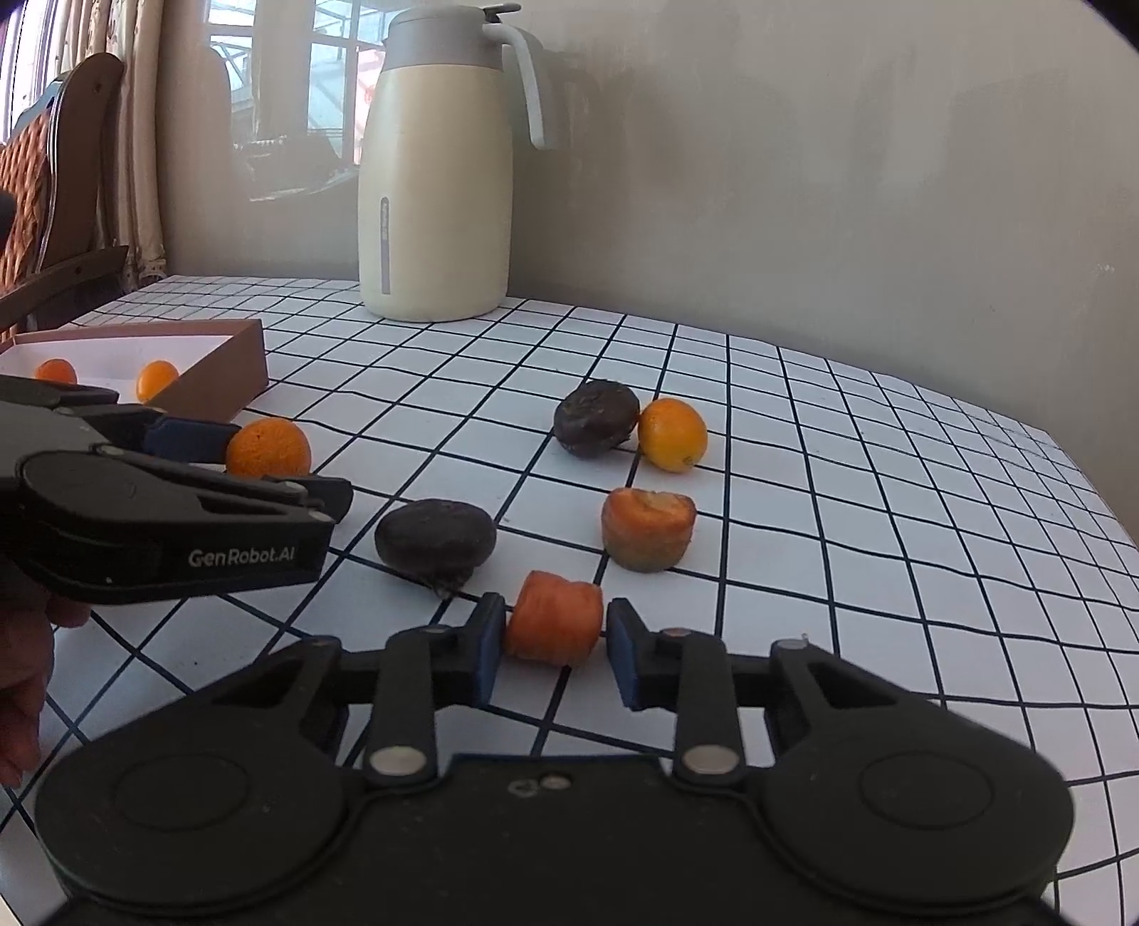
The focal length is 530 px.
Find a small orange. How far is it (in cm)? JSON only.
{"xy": [670, 432], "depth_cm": 24.2}
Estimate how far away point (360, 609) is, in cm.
17.3
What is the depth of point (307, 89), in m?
0.45
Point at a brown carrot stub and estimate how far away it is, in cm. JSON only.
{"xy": [555, 622], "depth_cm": 13.4}
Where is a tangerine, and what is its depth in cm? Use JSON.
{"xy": [156, 374], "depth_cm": 26.0}
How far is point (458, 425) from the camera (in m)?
0.28
